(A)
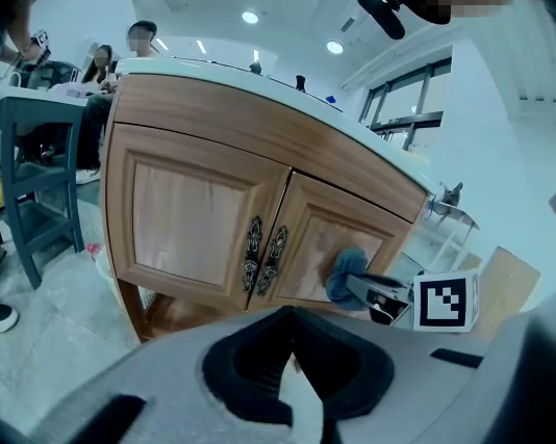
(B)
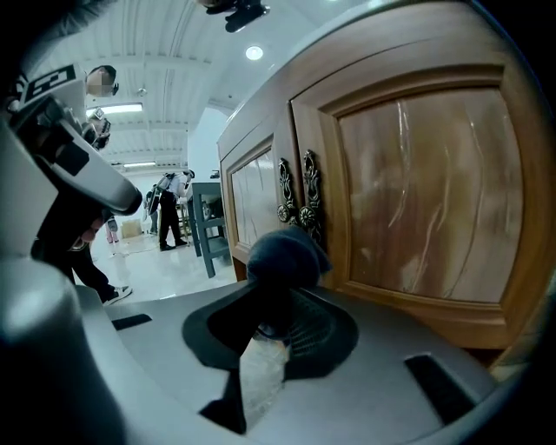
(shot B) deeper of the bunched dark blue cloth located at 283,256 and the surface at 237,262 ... surface at 237,262
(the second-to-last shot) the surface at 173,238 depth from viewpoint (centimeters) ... 23.1
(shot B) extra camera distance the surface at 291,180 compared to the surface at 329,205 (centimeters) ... 3.0
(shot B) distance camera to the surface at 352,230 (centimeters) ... 12.5
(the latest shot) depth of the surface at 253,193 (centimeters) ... 25.4
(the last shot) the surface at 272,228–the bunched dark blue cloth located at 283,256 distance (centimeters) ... 12.3
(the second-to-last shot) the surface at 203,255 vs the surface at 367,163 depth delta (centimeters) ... 3.3
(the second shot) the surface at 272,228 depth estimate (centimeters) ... 22.3
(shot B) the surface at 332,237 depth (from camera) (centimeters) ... 13.9
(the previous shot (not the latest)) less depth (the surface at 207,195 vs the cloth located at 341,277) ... surface at 207,195
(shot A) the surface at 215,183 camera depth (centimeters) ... 20.8
